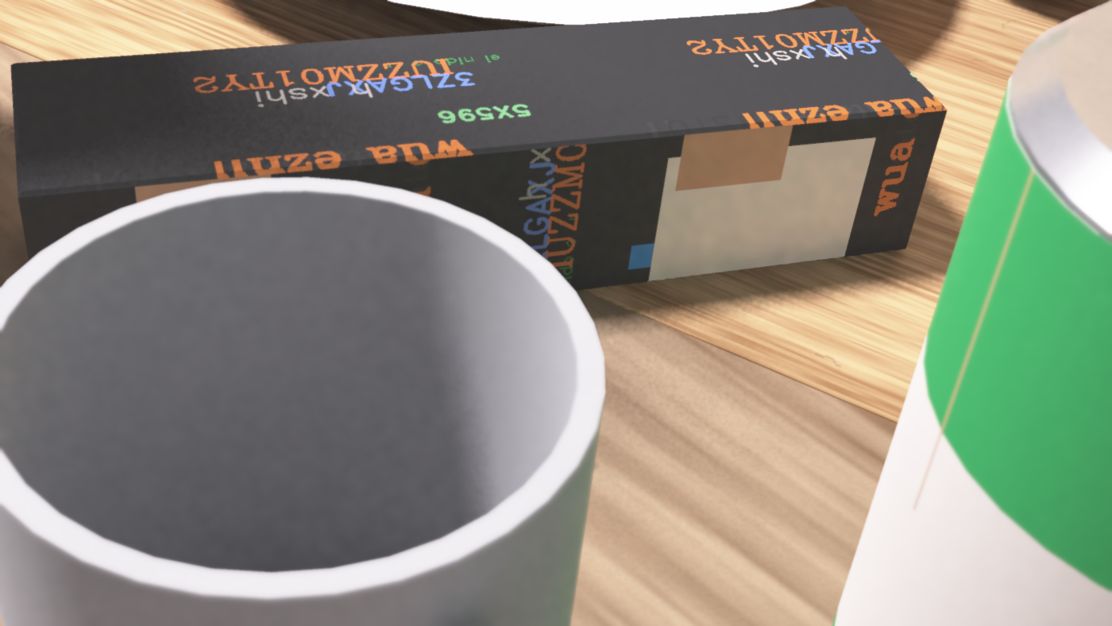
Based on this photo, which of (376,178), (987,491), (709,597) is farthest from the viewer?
(376,178)

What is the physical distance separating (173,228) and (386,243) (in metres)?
0.027

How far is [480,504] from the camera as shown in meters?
0.204

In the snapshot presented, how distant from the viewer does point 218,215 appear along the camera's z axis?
0.593 ft

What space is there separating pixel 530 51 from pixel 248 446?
0.405 ft

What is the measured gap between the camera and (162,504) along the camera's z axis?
0.668 ft

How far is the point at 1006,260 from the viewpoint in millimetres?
153

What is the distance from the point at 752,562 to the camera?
9.54 inches

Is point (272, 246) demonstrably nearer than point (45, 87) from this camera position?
Yes

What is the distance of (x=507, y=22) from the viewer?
38.6 cm

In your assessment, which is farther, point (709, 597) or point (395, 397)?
point (709, 597)

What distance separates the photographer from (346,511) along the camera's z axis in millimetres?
218

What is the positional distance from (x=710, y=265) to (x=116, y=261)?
15.4cm

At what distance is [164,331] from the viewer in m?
0.186

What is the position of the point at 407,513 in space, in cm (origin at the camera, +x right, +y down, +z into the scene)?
(-2.2, 3.0, 21.5)

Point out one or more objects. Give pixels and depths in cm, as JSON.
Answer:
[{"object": "box", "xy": [520, 135], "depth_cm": 27.2}]

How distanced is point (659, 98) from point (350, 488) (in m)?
0.112

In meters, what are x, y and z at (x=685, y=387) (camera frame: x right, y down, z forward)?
(0.025, 0.014, 0.276)
